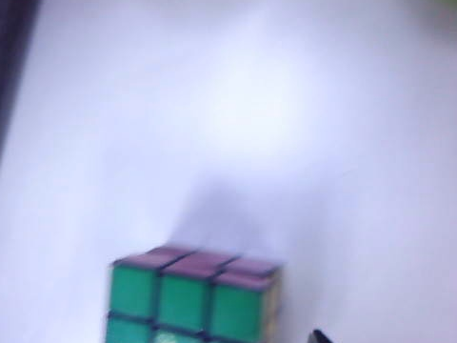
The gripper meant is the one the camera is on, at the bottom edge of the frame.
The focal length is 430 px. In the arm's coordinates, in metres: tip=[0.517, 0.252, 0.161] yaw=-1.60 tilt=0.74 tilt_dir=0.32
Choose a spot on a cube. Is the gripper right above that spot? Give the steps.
Cube: pixel (193, 328)
Going straight down, the gripper lands at: (208, 297)
Offset right in the image ≈ -0.006 m
Offset up in the image ≈ -0.011 m
Image right, in the arm's axes = (cos(yaw), sin(yaw)) = (cos(-1.60), sin(-1.60)) = (-0.029, -1.000)
Image up, in the arm's axes = (-sin(yaw), cos(yaw)) = (1.000, -0.029)
Move = offset right × image right + offset up × image up = -0.006 × (-0.029, -1.000) + (-0.011) × (1.000, -0.029) = (-0.011, 0.006) m
Goal = tip + move = (0.517, 0.252) + (-0.011, 0.006) = (0.506, 0.258) m
Distance to move = √((-0.011)² + 0.006²) = 0.013 m
Lined up (within 0.02 m)? 0.013 < 0.02, so yes
